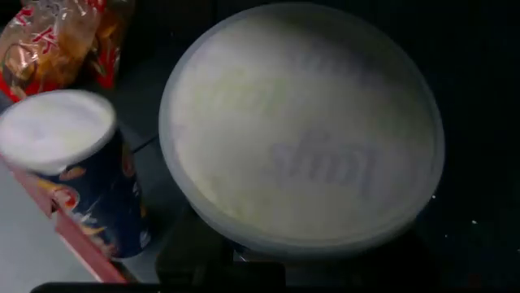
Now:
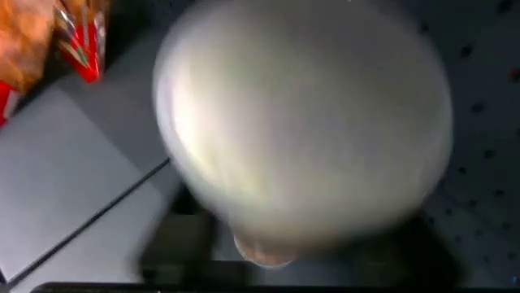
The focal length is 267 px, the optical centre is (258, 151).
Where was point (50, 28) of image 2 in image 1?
[87, 51]
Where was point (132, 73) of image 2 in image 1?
[134, 83]
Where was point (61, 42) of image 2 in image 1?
[90, 61]
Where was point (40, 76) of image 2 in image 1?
[73, 80]
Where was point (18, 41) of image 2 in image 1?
[68, 58]
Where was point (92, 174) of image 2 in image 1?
hidden
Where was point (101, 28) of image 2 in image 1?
[118, 54]
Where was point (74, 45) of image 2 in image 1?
[98, 63]
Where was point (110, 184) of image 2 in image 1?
hidden
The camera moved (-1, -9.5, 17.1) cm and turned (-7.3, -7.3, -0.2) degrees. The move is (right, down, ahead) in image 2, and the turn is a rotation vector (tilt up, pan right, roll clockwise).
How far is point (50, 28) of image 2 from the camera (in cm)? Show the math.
Same point in image 1: (87, 51)
Lens distortion: small
With the camera's turn undone = (87, 51) rotated by (7.3, 7.3, 0.2) degrees = (124, 18)
Shift in x = 124 - 50 = 74 px
Pixels from centre = 124 - 258 = -134 px
Depth = (focal length × move right - pixels from centre × move ahead) / shift = (267 × (-1) - (-134) × 17.1) / 74 = (-267 - (-2291.4)) / 74 = 2024.4 / 74 = 27.4 cm
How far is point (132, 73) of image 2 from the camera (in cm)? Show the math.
Same point in image 1: (134, 83)
Lens distortion: small
With the camera's turn undone = (134, 83) rotated by (7.3, 7.3, 0.2) degrees = (169, 49)
Shift in x = 169 - 132 = 37 px
Pixels from centre = 169 - 258 = -89 px
Depth = (focal length × move right - pixels from centre × move ahead) / shift = (267 × (-1) - (-89) × 17.1) / 37 = (-267 - (-1521.9)) / 37 = 1254.9 / 37 = 33.9 cm
